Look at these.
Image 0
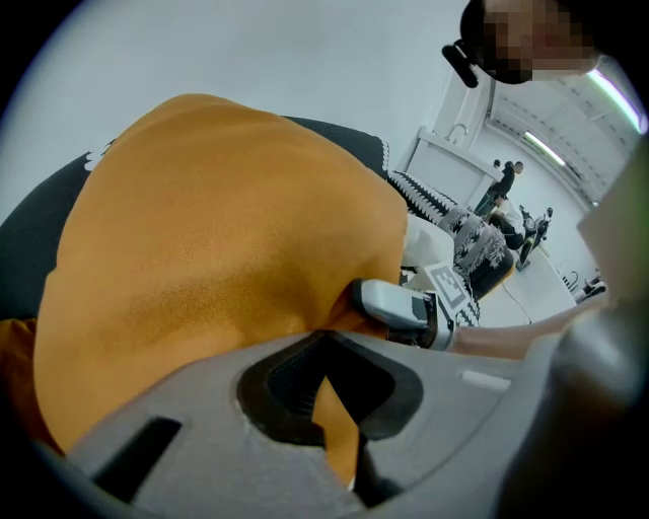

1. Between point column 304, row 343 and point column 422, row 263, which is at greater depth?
Point column 422, row 263
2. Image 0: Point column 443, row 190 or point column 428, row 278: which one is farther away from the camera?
Point column 443, row 190
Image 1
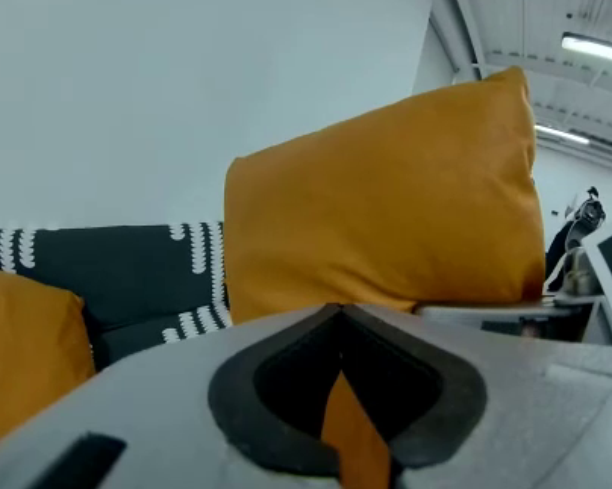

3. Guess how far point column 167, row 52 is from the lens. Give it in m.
0.477 m
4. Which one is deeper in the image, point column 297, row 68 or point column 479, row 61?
Point column 479, row 61
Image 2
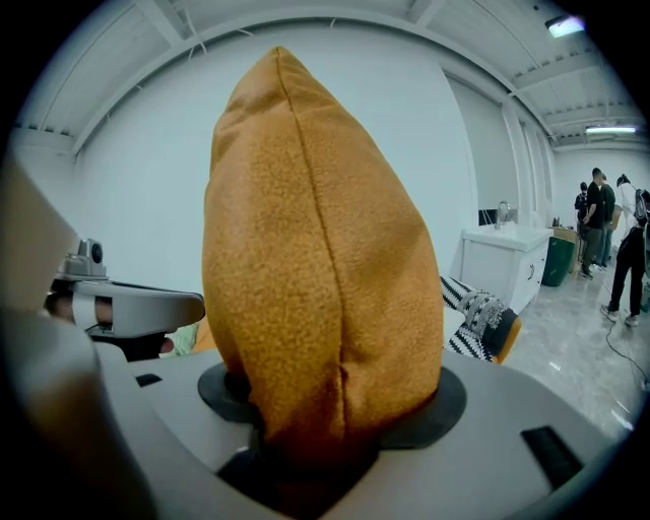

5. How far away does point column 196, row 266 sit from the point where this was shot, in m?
0.810 m
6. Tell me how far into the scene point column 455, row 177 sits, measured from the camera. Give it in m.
0.860 m
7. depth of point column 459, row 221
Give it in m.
0.953 m
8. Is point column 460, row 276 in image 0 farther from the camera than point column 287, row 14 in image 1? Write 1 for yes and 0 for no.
0
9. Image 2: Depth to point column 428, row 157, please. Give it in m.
0.807 m
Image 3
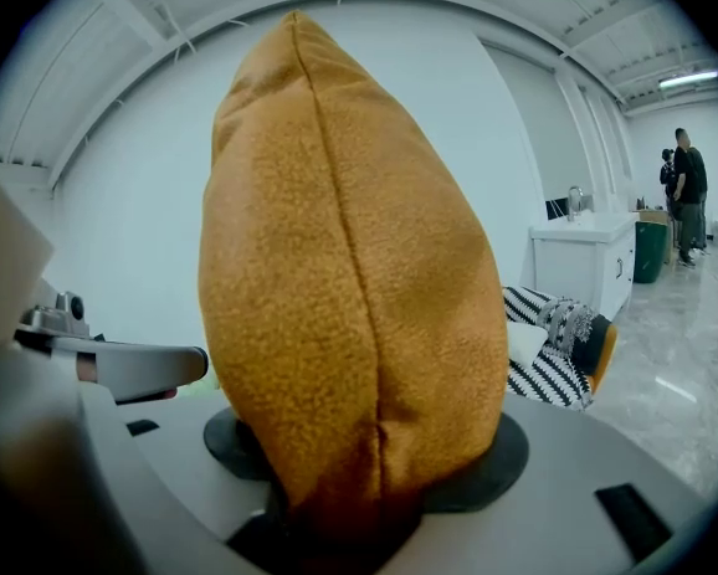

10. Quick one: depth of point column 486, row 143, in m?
0.770 m
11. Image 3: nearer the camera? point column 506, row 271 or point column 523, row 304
Point column 523, row 304
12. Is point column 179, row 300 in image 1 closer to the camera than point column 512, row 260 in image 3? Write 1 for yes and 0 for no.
1
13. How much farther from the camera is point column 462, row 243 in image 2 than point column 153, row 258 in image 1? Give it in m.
0.306 m
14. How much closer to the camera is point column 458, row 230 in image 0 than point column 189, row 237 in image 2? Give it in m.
0.353 m
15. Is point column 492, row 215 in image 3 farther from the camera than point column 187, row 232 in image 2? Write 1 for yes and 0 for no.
1
